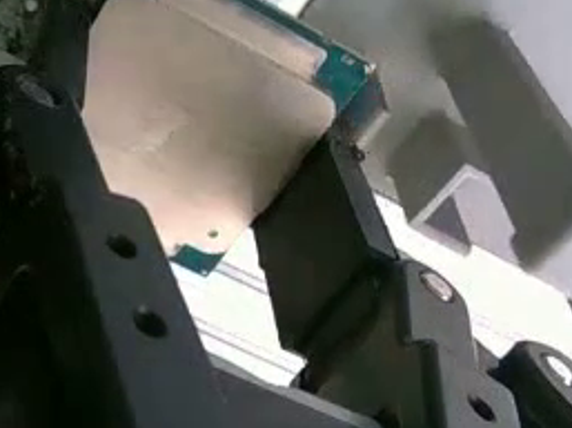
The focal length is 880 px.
farther of the spot at pixel <261, 123> and the spot at pixel <464, 47> - the spot at pixel <464, 47>
foreground pick, the spot at pixel <230, 197> vs the spot at pixel <130, 424> - the spot at pixel <130, 424>
the spot at pixel <261, 123> to the spot at pixel <76, 12> straight line - 0.035 meters
further back: the spot at pixel <76, 12> or the spot at pixel <541, 319> - the spot at pixel <541, 319>
the spot at pixel <301, 310> distance to camera - 0.137 meters
the spot at pixel <541, 319> to the spot at pixel <130, 424> straight line - 0.442 meters
real distance the spot at pixel <301, 310> to the spot at pixel <464, 47> - 0.268 meters
